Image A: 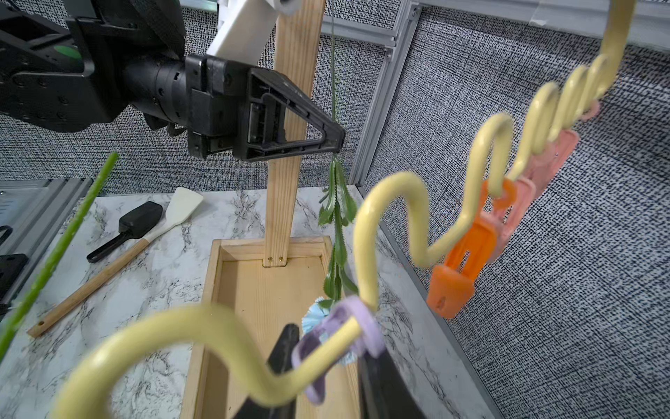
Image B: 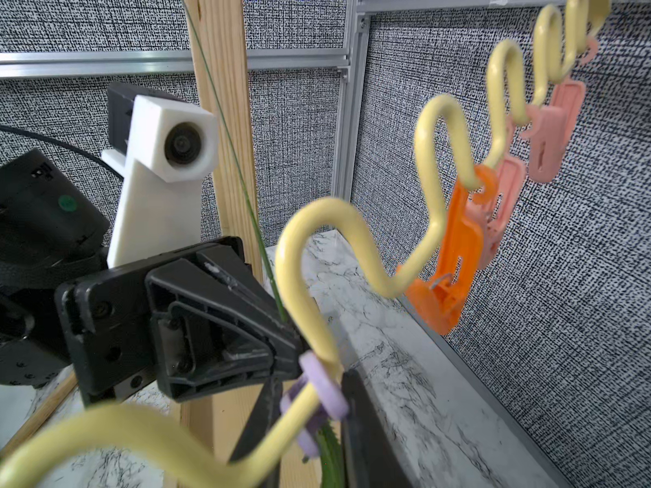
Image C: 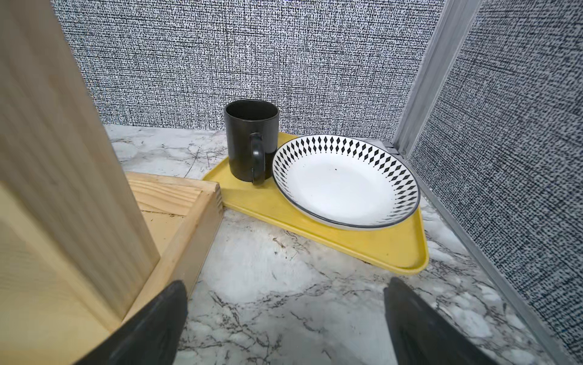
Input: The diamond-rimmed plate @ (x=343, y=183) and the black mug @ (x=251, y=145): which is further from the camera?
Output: The diamond-rimmed plate, I'd say.
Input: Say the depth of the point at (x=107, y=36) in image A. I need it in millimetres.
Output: Looks like 173 mm.
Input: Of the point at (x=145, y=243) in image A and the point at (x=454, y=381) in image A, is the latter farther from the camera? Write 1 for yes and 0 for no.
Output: 0
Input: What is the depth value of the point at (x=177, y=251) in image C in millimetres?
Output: Somewhere near 168 mm.
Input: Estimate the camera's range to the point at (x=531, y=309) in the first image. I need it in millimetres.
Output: About 341 mm from the camera.
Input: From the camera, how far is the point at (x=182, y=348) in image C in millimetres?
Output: Close to 158 mm.
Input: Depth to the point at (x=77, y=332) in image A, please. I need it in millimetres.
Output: Depth: 355 mm.
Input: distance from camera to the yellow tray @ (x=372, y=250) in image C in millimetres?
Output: Roughly 230 mm from the viewpoint.
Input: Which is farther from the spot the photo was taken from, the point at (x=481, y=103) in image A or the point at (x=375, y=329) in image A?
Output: The point at (x=481, y=103) in image A.
